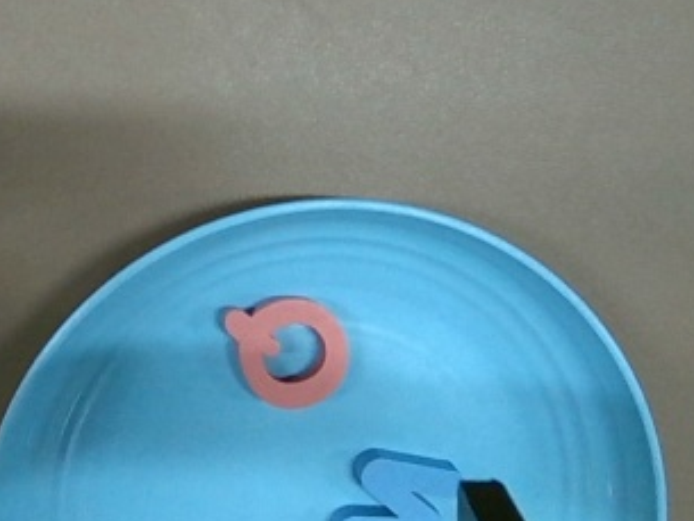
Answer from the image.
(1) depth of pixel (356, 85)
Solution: ~0.263 metres
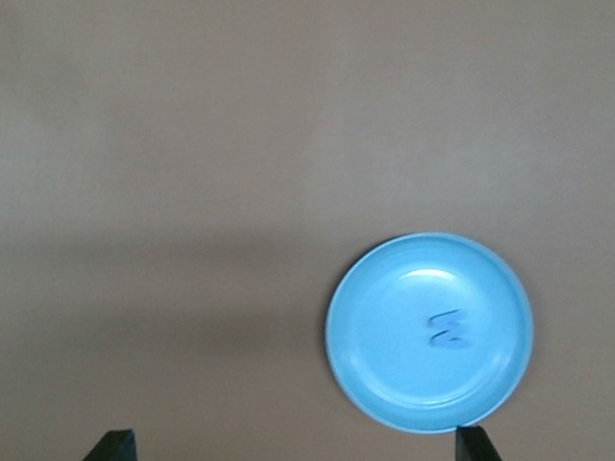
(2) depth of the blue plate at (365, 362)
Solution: ~0.537 metres
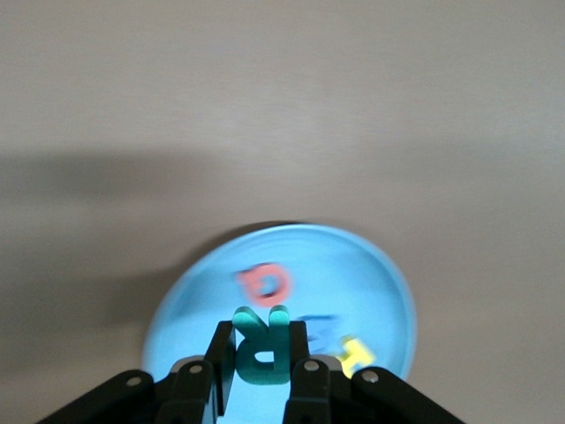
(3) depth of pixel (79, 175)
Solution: ~0.216 metres
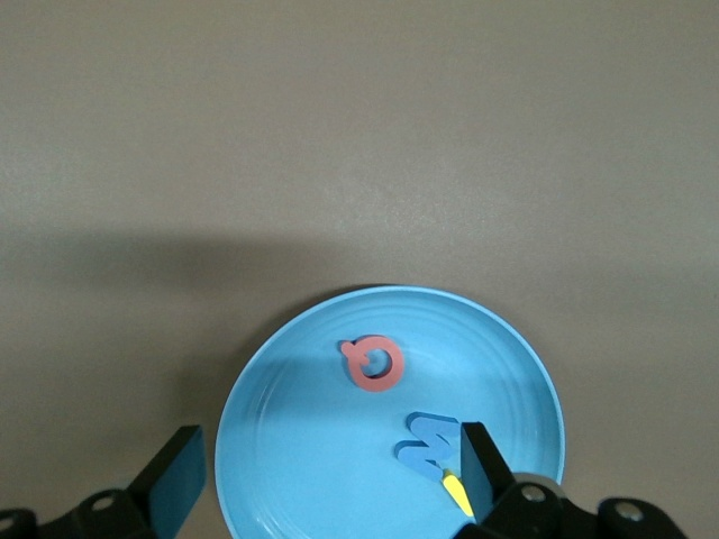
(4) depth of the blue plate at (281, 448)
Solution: ~0.250 metres
